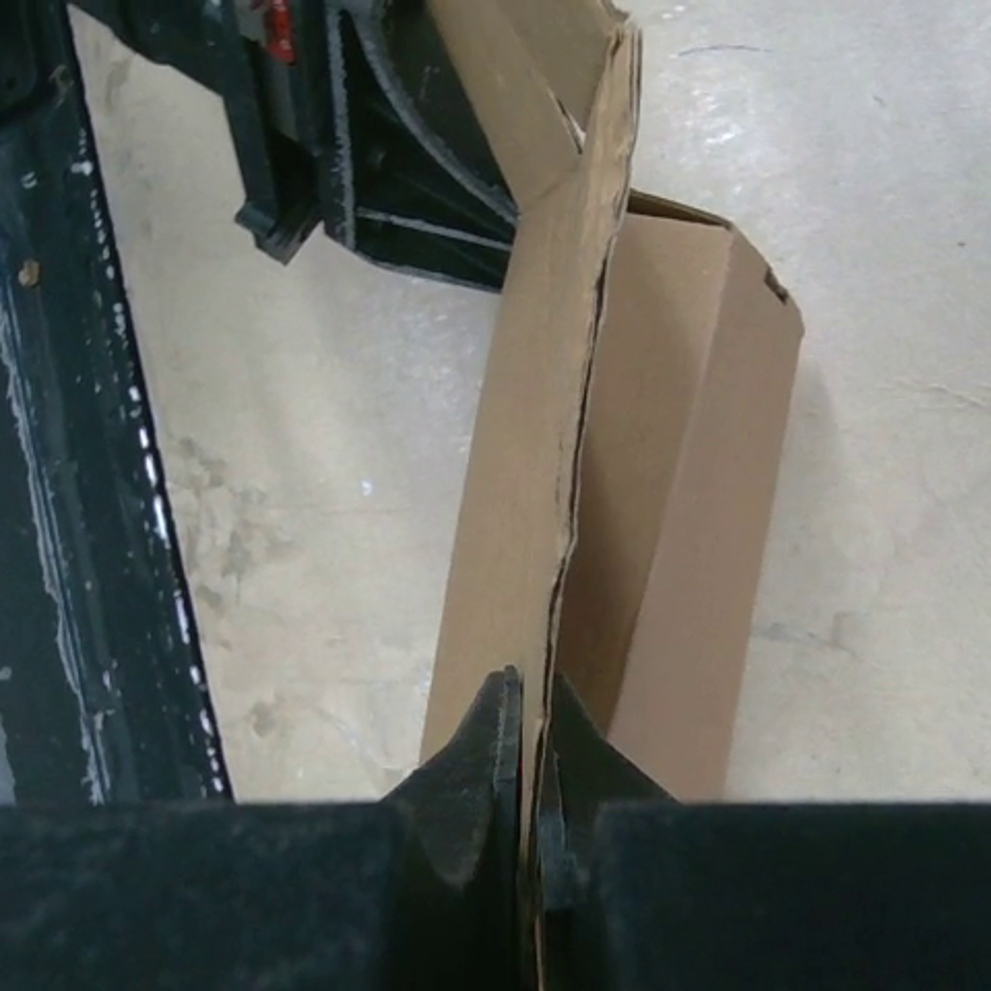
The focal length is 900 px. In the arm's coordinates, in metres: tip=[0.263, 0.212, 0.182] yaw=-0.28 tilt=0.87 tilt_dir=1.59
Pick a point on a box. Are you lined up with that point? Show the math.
Box: at (684, 475)
Spot straight below the gripper: (594, 636)
Offset right in the picture ≈ 0.017 m
Offset up in the picture ≈ 0.033 m
Picture right, in the arm's axes = (cos(yaw), sin(yaw)) = (cos(-0.28), sin(-0.28)) = (0.961, -0.276)
Picture up, in the arm's axes = (-sin(yaw), cos(yaw)) = (0.276, 0.961)
Move = offset right × picture right + offset up × picture up = 0.017 × (0.961, -0.276) + 0.033 × (0.276, 0.961) = (0.025, 0.027) m
Target = tip + move = (0.263, 0.212) + (0.025, 0.027) = (0.288, 0.239) m
Length of the move = √(0.025² + 0.027²) = 0.037 m
Lined up (within 0.02 m)? 0.037 ≥ 0.02, so no
